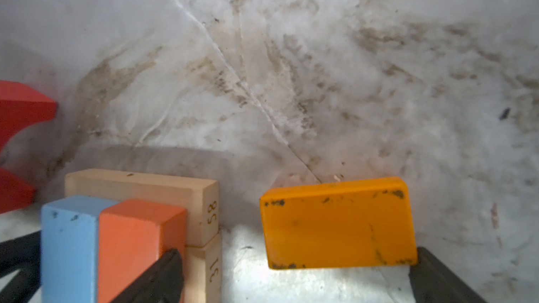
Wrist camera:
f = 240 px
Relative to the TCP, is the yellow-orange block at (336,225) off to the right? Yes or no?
Yes.

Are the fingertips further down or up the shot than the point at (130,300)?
Up.

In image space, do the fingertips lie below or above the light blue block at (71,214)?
Below.

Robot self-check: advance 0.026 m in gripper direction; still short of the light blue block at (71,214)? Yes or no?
No.

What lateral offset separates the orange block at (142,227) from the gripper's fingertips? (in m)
Left: 0.058 m.

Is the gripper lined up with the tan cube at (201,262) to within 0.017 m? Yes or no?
No.

